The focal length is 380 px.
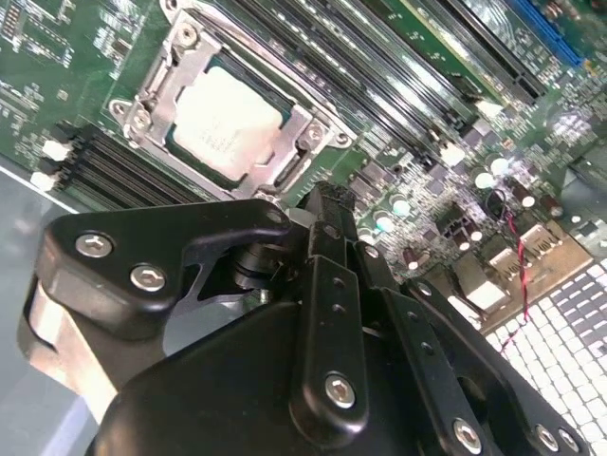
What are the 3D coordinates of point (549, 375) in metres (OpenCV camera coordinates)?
(0.104, 0.063, 0.156)

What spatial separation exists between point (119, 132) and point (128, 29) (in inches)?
1.91

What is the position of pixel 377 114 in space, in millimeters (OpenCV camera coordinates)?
(35, -52, 174)

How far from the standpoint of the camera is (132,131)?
185 millimetres

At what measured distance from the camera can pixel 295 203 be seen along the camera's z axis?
20.3 centimetres

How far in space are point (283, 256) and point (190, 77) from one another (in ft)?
0.336

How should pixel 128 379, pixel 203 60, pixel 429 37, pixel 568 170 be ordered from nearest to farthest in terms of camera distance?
pixel 128 379 → pixel 429 37 → pixel 203 60 → pixel 568 170

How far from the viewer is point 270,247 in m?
0.107

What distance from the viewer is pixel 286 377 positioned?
0.221ft

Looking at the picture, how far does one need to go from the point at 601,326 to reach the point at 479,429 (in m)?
0.122

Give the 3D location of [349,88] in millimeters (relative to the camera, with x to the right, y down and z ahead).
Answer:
(22, -62, 169)

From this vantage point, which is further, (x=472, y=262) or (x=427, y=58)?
(x=472, y=262)

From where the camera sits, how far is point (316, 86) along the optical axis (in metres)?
0.170

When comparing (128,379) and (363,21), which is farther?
(363,21)

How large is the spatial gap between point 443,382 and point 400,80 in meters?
0.133

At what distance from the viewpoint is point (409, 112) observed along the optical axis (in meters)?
0.172

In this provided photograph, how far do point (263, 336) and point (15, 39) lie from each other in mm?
188

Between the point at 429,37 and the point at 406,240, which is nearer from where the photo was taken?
the point at 429,37

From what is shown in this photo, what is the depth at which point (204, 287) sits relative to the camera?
10.2cm

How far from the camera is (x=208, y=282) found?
104 mm

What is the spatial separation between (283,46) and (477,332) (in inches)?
5.29

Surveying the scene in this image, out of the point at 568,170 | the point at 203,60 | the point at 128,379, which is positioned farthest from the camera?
the point at 568,170

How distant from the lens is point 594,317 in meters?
0.154
